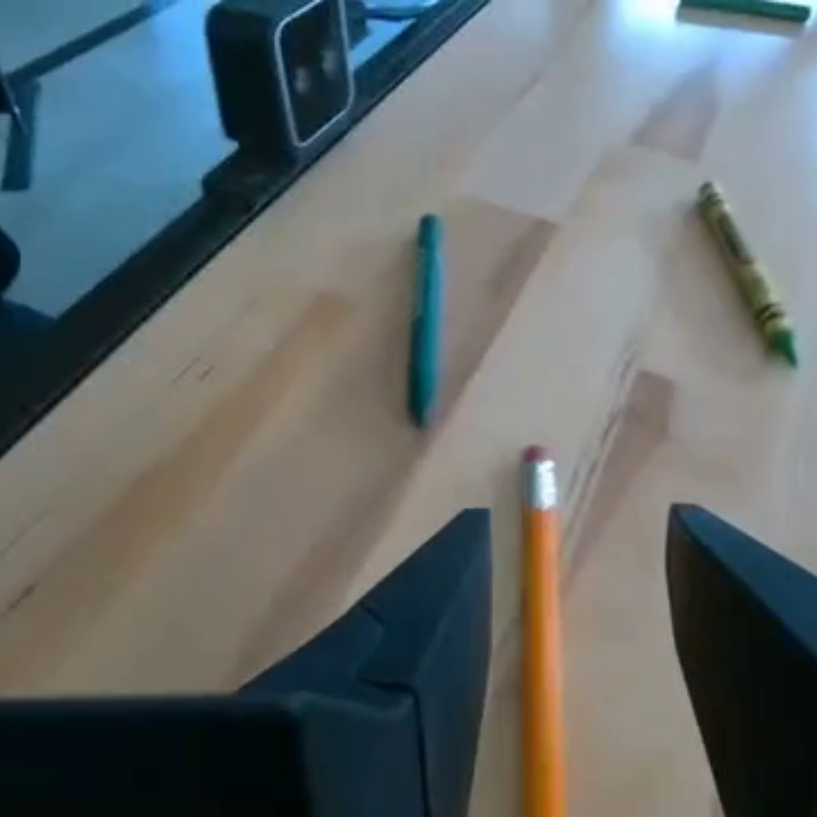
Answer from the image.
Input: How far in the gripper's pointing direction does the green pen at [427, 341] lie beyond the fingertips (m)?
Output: Around 0.110 m to go.
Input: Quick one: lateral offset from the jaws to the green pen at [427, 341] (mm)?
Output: Best guess: 33 mm left.
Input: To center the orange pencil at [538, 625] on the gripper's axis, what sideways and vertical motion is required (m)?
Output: Go 0.003 m left and 0.045 m down.
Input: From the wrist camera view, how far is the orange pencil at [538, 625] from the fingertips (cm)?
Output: Around 6.0 cm to the orange pencil at [538, 625].
